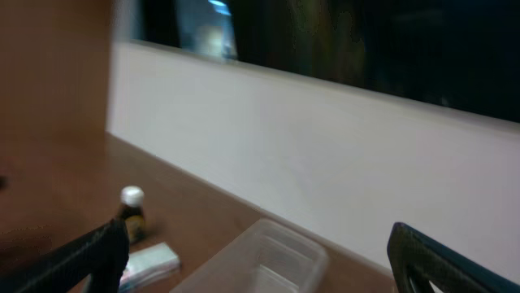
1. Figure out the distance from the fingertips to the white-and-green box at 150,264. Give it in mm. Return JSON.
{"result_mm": 412}
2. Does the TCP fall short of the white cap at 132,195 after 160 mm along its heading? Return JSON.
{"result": true}
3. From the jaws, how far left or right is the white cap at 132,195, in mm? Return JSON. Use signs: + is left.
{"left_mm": 225}
